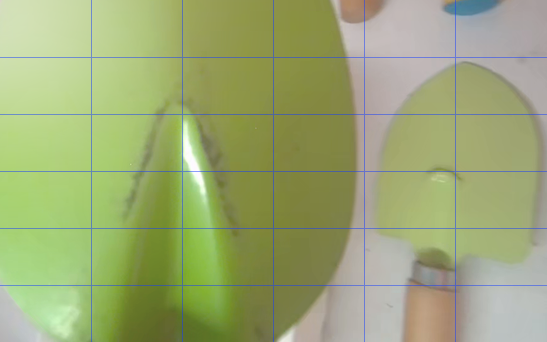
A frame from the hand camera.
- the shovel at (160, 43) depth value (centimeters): 6.2
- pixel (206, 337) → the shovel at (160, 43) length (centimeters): 4.5
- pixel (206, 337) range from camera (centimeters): 7.1
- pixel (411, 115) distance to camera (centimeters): 27.1
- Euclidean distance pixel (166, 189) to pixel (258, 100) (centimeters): 2.0
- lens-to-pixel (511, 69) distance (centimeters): 25.2
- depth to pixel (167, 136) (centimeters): 6.3
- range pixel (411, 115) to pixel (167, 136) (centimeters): 23.0
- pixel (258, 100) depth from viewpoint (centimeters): 6.9
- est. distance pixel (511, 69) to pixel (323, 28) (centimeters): 20.9
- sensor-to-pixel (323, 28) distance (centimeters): 7.6
